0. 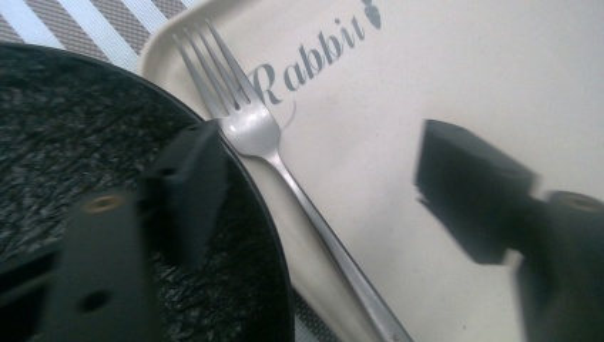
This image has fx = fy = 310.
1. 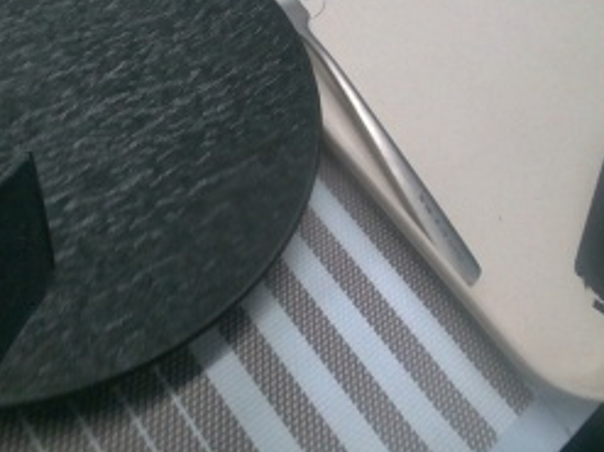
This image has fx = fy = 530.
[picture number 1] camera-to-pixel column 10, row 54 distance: 7.4 inches
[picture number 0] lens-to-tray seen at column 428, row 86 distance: 6.4 inches
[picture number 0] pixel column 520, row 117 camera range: 6.6 inches
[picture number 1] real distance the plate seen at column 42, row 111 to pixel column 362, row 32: 5.8 inches
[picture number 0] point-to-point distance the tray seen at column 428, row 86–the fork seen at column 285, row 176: 3.6 inches
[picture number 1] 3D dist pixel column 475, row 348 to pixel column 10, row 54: 7.9 inches
